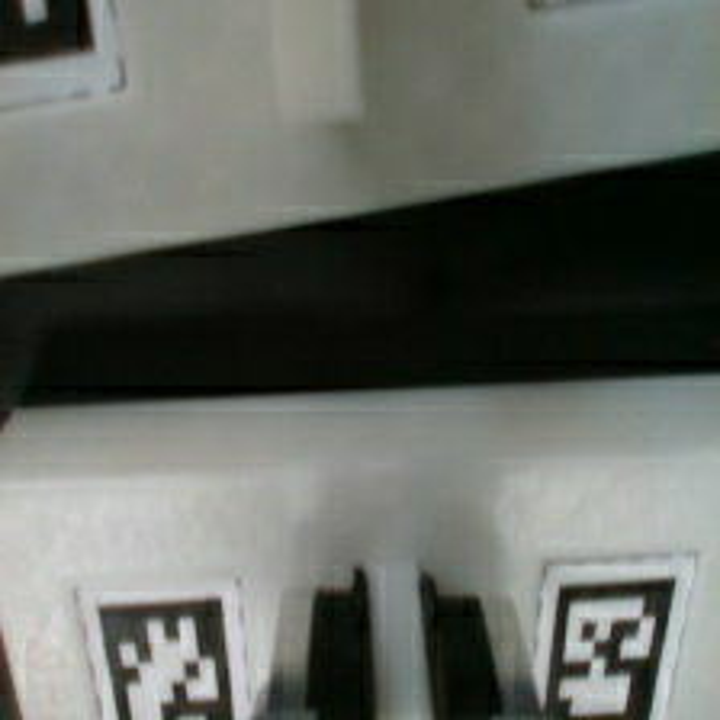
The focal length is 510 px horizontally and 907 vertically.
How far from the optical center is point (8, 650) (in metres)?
0.077

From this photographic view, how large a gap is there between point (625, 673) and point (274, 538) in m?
0.056

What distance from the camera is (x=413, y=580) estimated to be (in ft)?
0.245

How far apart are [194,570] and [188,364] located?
18mm

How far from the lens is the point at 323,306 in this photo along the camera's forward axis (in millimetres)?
83

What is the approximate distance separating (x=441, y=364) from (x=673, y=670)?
0.045 m

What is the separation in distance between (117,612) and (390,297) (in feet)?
0.162

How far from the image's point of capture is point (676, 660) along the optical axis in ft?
0.261

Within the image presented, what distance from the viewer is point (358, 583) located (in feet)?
0.244

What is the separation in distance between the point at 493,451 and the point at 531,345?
0.81 inches

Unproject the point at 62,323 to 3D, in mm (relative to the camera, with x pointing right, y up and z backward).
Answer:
(-45, 3, -75)

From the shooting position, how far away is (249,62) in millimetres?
62

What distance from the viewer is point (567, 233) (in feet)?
0.266

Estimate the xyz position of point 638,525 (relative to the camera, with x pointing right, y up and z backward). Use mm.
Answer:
(39, -14, -73)

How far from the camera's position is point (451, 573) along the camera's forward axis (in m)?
0.075

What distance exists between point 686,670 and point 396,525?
0.049m

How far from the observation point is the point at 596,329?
86 millimetres

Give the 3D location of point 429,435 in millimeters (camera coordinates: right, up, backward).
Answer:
(9, -7, -72)
